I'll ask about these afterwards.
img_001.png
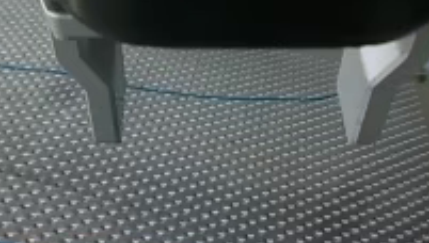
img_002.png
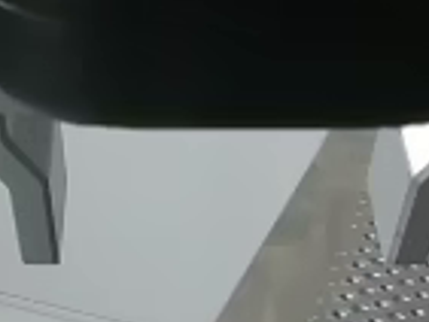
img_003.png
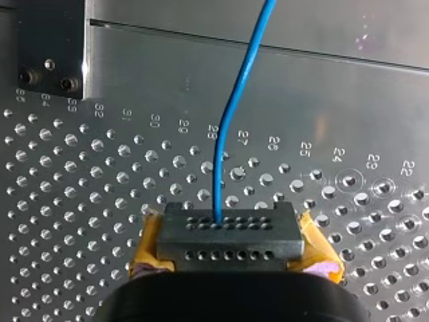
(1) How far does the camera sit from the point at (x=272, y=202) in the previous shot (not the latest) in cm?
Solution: 141.3 cm.
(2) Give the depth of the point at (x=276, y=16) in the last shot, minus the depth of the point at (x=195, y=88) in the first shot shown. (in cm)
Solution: -62.5 cm.
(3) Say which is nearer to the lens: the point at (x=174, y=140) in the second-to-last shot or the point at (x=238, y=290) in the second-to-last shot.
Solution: The point at (x=238, y=290) in the second-to-last shot.
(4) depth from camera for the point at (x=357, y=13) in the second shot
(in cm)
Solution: 8.6 cm.
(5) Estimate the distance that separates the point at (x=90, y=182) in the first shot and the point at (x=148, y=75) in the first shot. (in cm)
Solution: 23.0 cm.
